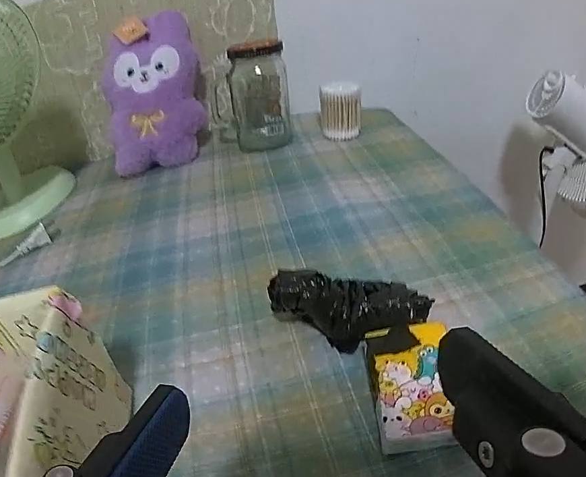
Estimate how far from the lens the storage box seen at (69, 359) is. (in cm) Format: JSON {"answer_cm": 18.0}
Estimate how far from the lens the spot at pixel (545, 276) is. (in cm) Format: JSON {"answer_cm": 29.2}
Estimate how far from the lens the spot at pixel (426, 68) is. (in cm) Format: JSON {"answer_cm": 63.6}
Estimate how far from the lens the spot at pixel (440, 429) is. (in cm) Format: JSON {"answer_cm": 18.4}
